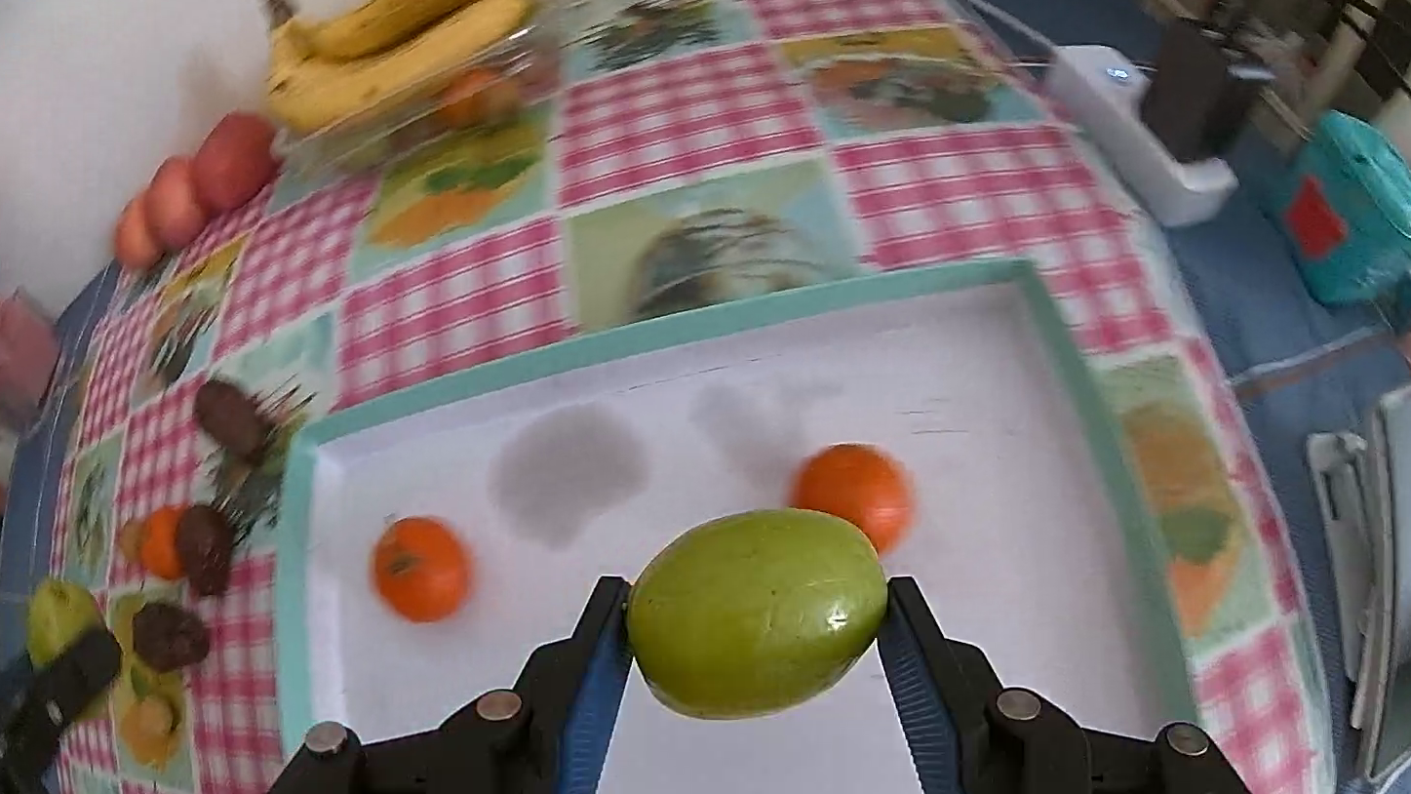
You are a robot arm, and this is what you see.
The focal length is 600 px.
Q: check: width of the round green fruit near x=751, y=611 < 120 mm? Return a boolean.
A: true
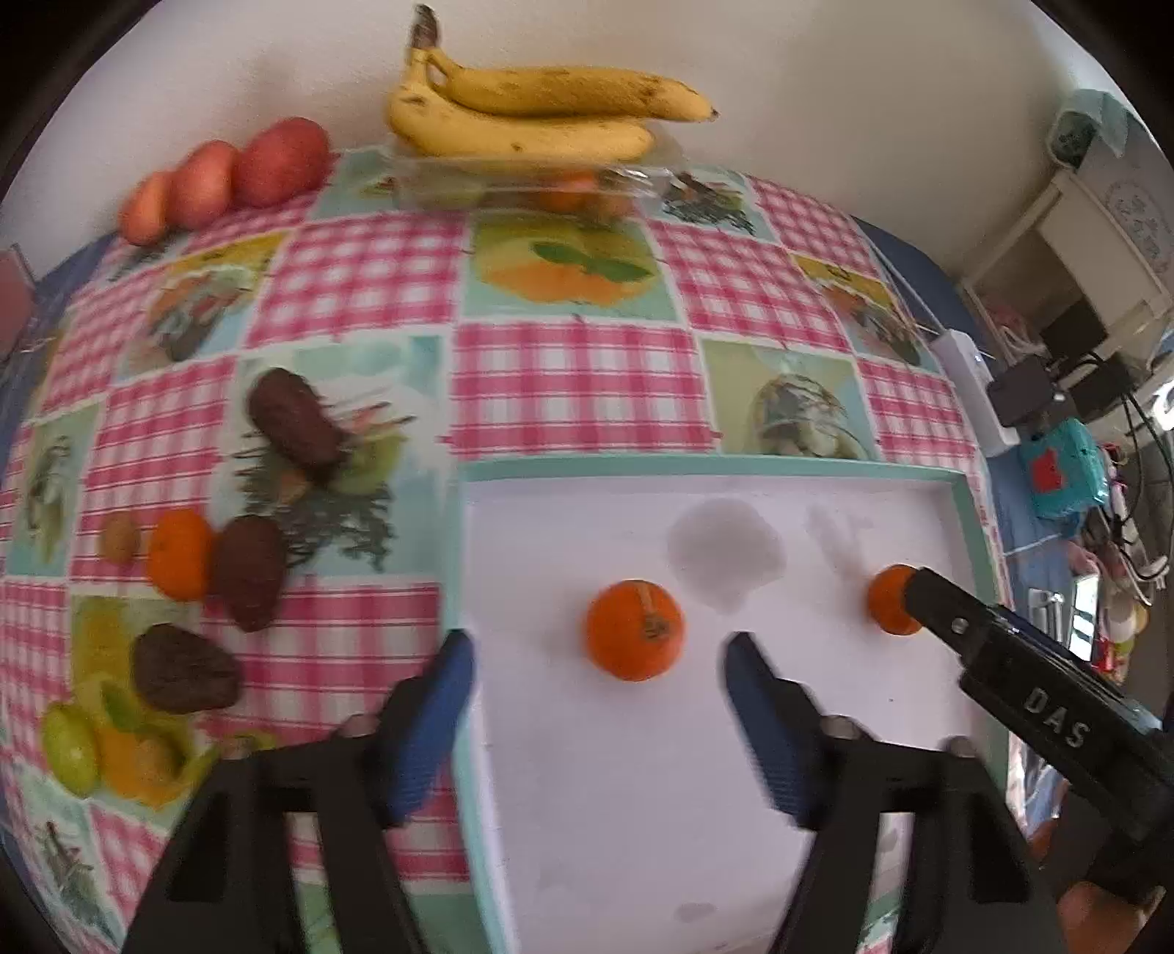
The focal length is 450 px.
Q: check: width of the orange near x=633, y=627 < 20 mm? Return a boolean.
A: false
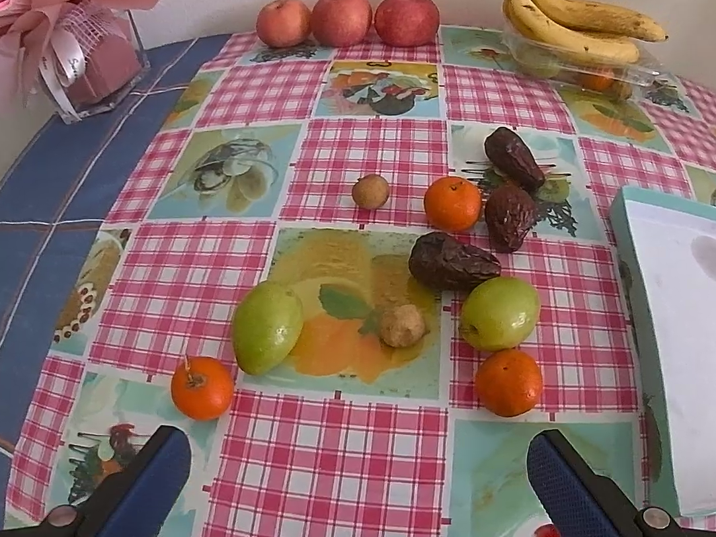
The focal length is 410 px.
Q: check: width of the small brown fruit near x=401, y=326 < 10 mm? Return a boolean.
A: false
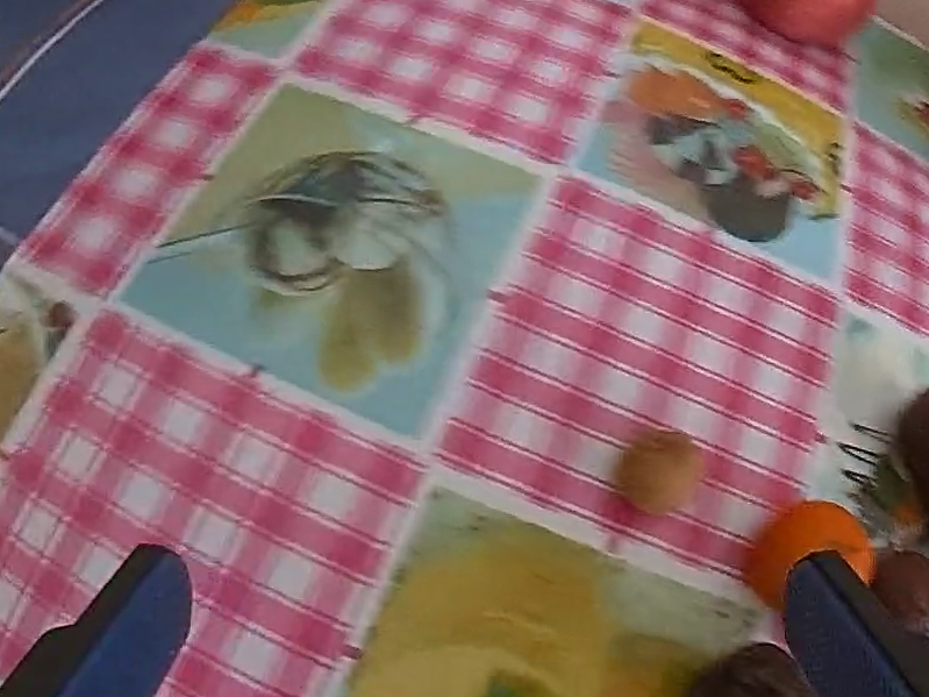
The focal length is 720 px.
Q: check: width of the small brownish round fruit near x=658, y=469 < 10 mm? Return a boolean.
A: false
